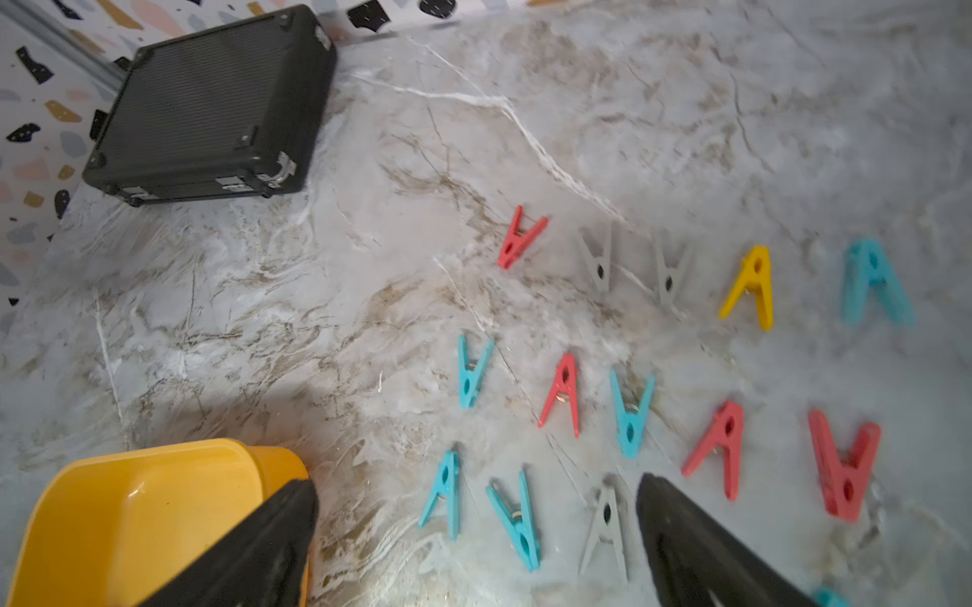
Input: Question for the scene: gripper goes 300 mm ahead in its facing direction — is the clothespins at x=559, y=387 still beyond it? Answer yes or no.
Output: No.
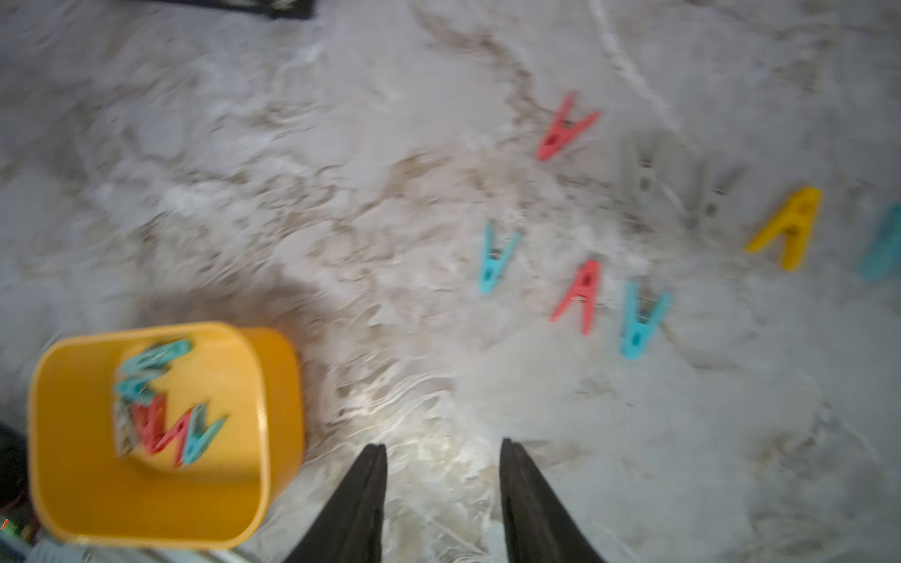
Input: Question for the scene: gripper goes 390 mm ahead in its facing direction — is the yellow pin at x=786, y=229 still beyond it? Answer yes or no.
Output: No.
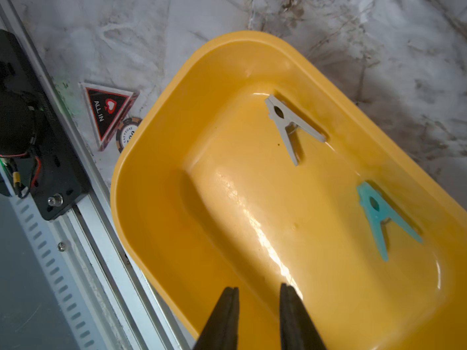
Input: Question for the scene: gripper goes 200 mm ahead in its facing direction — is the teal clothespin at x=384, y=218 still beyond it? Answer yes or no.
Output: No.
